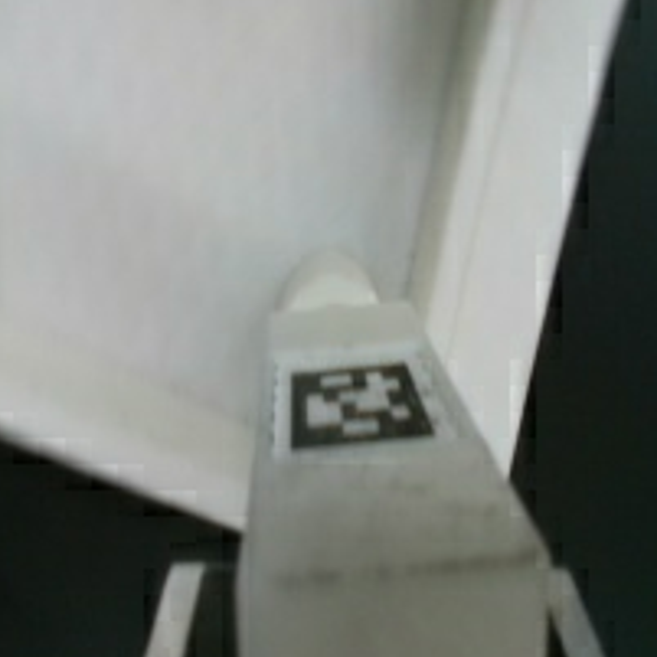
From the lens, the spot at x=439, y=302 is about 124 millimetres away.
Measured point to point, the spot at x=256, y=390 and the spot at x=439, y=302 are 57 millimetres apart.
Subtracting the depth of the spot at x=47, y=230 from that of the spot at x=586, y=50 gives -27 millimetres.
